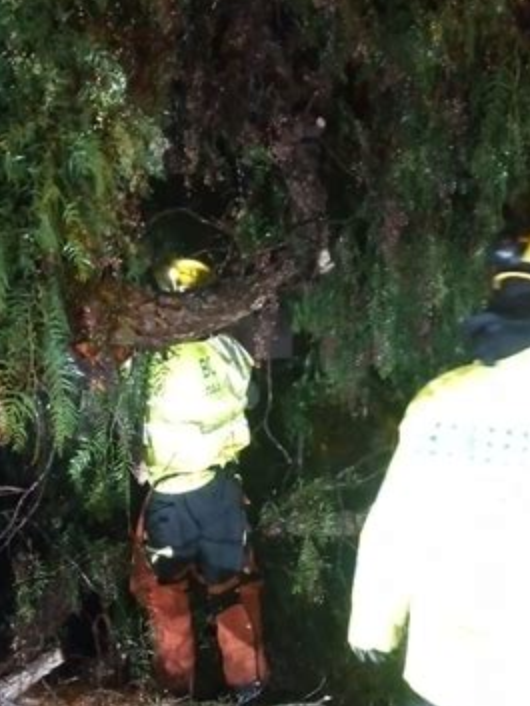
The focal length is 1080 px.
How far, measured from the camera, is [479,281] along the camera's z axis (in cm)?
370

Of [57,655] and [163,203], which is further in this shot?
[163,203]

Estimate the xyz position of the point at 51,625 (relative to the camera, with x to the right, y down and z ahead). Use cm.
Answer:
(-74, 94, 367)

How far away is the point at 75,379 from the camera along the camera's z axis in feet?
10.7

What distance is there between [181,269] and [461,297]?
95 cm

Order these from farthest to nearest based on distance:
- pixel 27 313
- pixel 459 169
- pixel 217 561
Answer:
1. pixel 217 561
2. pixel 459 169
3. pixel 27 313

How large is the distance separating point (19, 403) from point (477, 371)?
1308 mm

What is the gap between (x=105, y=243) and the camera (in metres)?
3.24

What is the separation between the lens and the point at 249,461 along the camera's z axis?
513 cm

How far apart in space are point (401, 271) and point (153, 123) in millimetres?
977

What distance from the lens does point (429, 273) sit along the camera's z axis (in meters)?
3.68

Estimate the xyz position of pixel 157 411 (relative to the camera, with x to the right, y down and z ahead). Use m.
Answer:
(-0.39, 0.21, 3.91)

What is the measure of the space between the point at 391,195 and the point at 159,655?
1.92 metres

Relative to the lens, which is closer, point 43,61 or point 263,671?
point 43,61

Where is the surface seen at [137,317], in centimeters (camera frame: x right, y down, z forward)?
(-40, -11, 341)

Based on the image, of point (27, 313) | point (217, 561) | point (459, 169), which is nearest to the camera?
point (27, 313)

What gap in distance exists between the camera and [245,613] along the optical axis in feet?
13.7

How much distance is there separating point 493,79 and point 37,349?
1.67 meters

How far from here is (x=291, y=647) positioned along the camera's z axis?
4673 mm

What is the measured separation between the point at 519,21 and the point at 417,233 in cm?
75

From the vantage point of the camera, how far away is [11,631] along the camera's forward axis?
148 inches

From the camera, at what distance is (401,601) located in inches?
109

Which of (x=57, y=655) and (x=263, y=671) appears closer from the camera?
(x=57, y=655)
